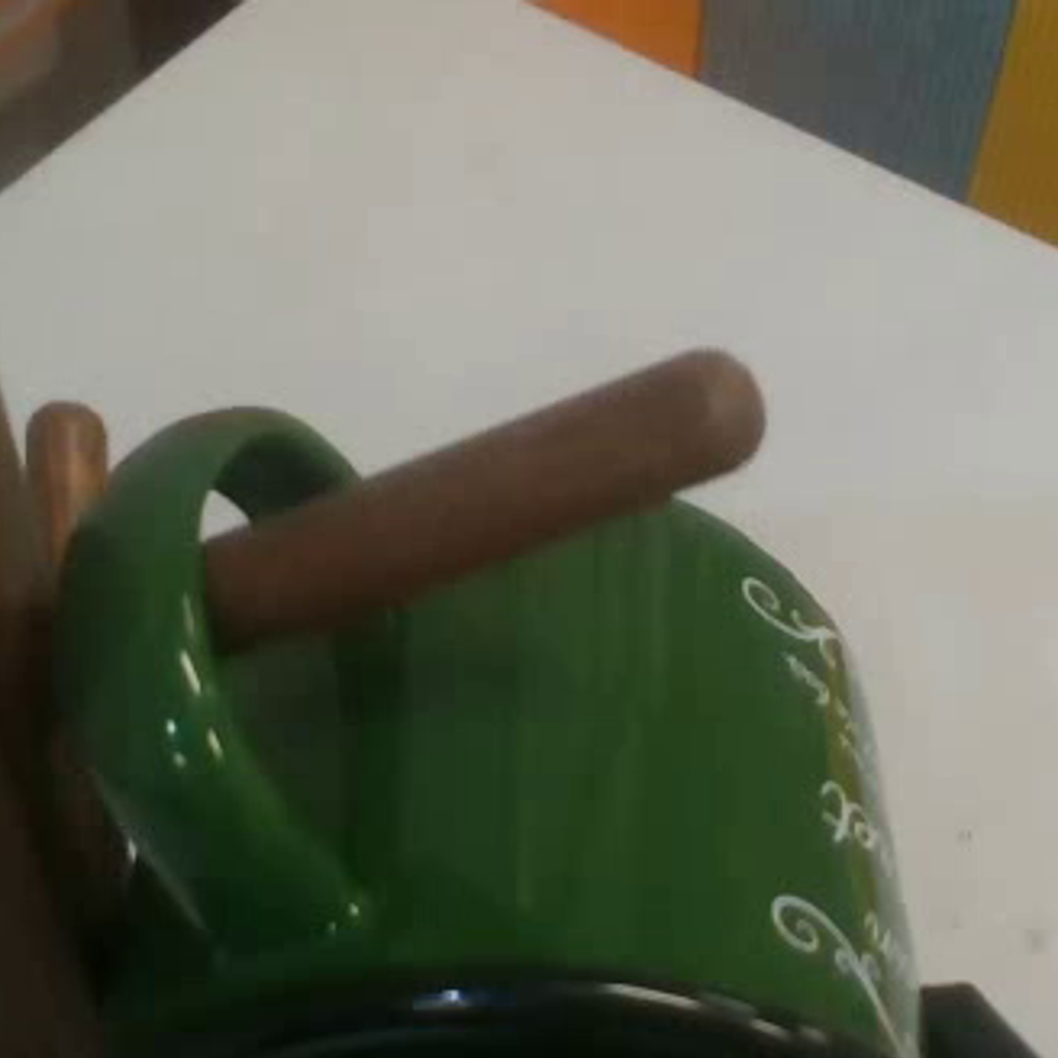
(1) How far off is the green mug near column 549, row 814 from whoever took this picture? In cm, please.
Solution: 15.2 cm.
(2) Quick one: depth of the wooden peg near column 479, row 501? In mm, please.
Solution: 141 mm.
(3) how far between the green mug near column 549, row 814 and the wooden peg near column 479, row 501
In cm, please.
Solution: 2.6 cm.
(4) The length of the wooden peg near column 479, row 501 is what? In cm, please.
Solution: 4.4 cm.
